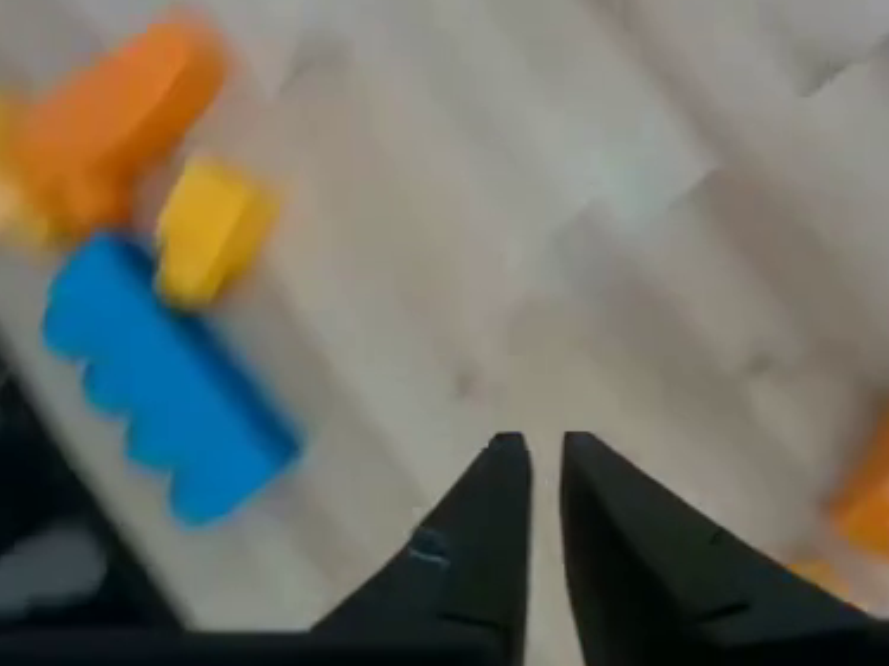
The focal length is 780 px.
How long is the small blue block at <212, 432> in reality? (Unit: metres) Number only.
0.127
How wide does the small blue block at <212, 432> measure? (Unit: metres) Number only.
0.055
